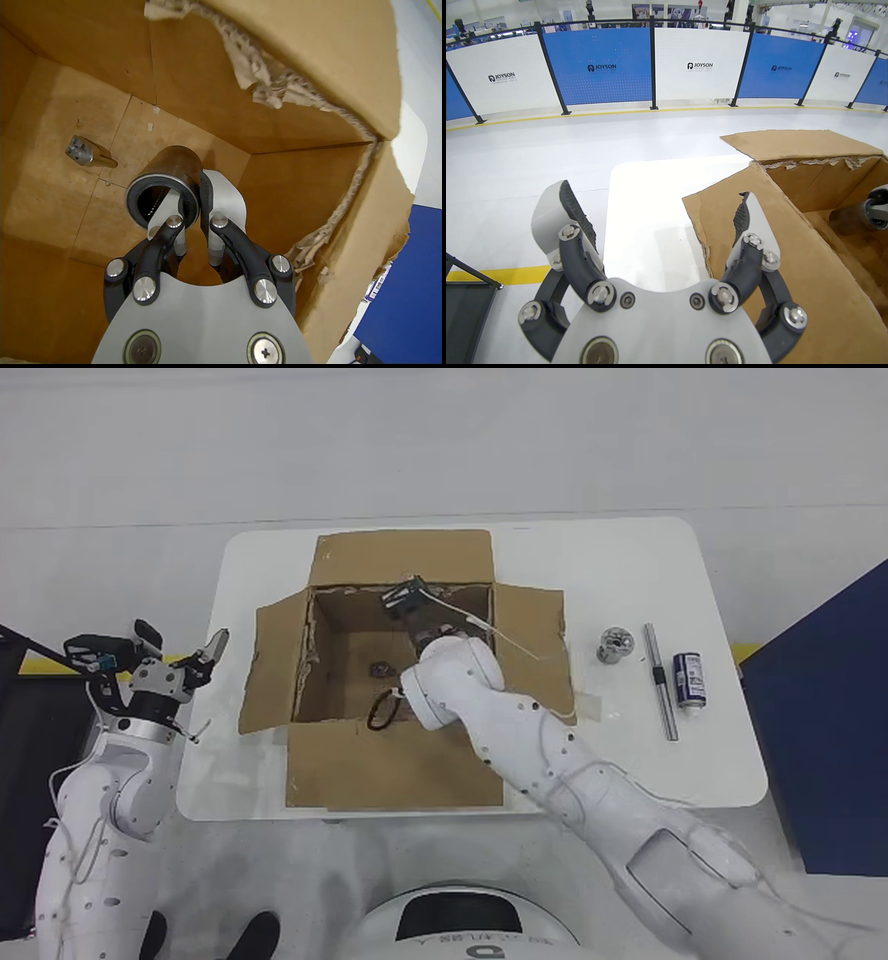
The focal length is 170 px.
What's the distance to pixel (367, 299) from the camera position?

0.363 m.

